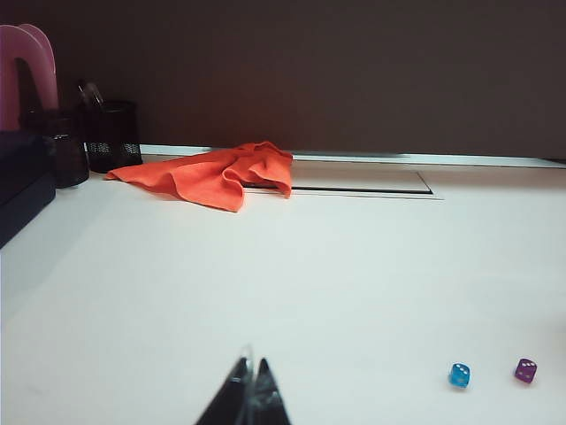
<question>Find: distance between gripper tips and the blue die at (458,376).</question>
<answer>about 248 mm</answer>
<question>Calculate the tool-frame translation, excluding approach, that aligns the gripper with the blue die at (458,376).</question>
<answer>right by 129 mm and down by 164 mm</answer>
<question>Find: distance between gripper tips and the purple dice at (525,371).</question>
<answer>about 281 mm</answer>
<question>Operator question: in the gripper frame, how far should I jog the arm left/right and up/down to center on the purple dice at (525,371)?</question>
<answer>right by 180 mm and down by 165 mm</answer>
